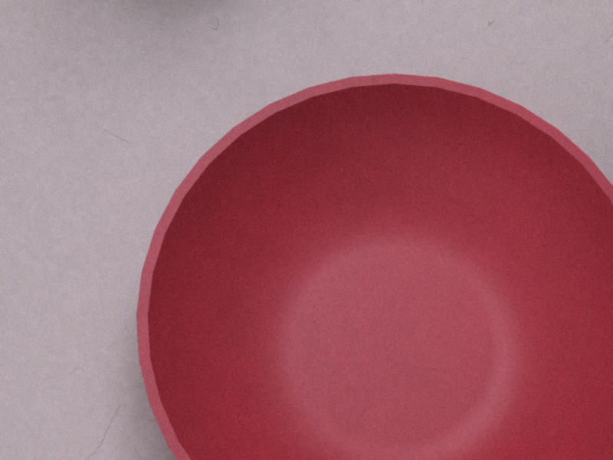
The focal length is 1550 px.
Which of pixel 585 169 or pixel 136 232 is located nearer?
pixel 585 169

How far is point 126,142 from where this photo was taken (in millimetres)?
462

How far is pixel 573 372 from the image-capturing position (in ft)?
1.41

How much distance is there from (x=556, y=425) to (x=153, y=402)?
0.11 m

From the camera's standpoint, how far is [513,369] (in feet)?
1.44

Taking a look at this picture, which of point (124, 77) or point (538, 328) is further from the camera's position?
point (124, 77)

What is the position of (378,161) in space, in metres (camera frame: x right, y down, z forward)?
(0.021, -0.020, 0.446)

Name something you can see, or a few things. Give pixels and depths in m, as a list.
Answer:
- bowl [384, 284]: 0.446 m

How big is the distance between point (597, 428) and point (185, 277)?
0.12m

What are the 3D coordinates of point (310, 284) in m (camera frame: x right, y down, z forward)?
(0.001, 0.016, 0.446)

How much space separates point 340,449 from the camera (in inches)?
16.98

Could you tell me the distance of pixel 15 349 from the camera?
1.453ft

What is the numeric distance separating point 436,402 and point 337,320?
0.04m

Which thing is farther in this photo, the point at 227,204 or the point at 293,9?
the point at 293,9

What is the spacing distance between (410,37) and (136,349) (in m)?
0.13

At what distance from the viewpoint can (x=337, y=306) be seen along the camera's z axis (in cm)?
44.4

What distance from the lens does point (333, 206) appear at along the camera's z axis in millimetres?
449

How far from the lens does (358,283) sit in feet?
1.46
